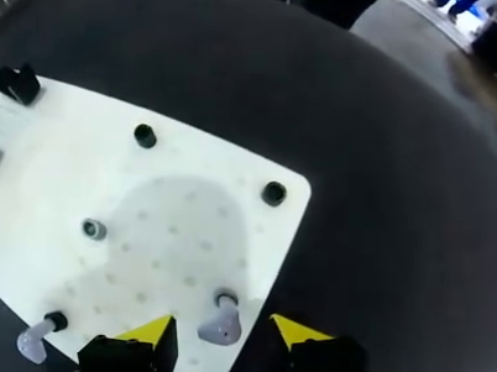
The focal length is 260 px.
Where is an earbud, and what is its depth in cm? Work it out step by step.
Position in the image: (218, 325)
Opposite edges: (212, 315), (240, 332)
Span in the image = √((240 − 212)² + (332 − 315)²) = 33 px
Actual span ≈ 1.3 cm
Distance from the camera = focal length × actual span / span in the image = 260 × 1.3 / 33 = 10.2 cm
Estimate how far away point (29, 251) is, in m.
0.128
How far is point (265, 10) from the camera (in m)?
0.177
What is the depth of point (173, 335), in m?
0.100
